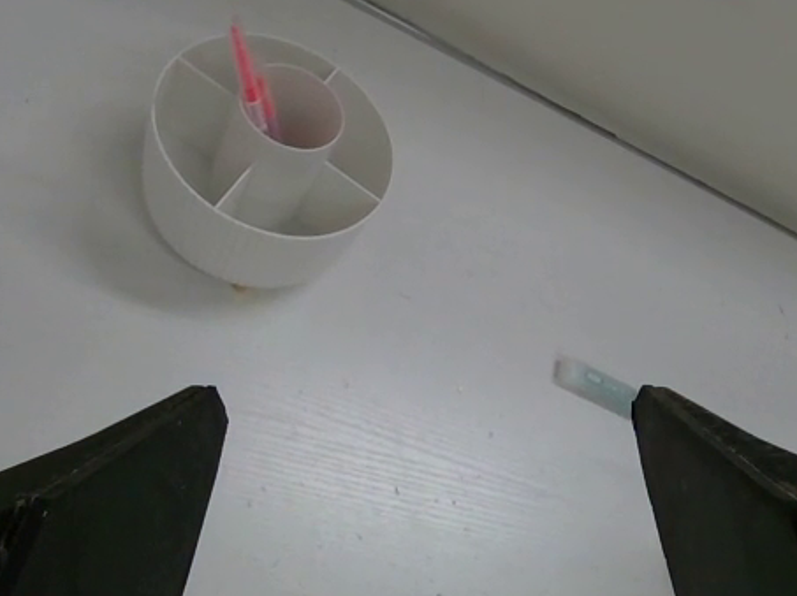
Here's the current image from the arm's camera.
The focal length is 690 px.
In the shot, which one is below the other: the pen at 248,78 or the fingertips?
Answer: The fingertips
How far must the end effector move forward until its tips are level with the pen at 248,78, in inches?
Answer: 11 inches
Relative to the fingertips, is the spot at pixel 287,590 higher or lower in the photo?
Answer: Lower
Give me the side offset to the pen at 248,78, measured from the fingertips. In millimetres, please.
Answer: Left 109 millimetres
